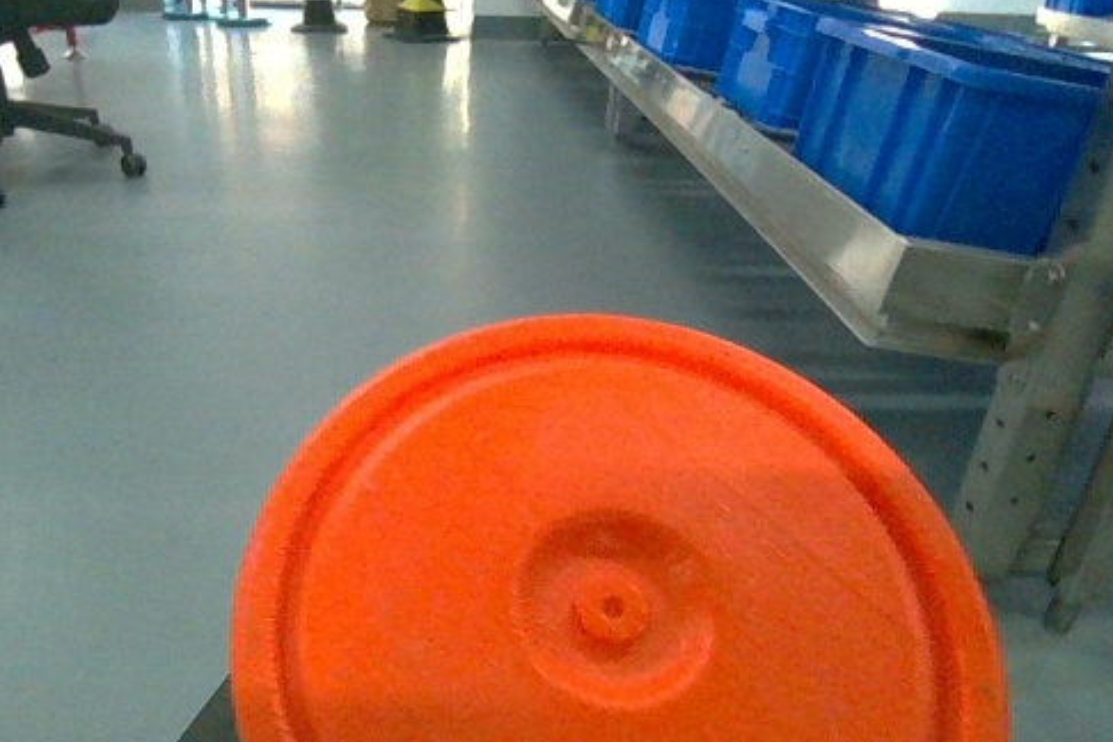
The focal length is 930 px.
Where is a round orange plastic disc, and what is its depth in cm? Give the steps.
Pixel: (614, 667)
Edge pixels: (234, 637), (992, 637)
Size in pixels = 992 − 234 = 758 px
True size ≈ 5.3 cm
Distance = focal length × true size ÷ size in pixels = 930 × 5.3 ÷ 758 = 6.5 cm
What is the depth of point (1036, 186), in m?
0.848
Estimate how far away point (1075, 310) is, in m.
0.810
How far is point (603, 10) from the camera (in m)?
2.241
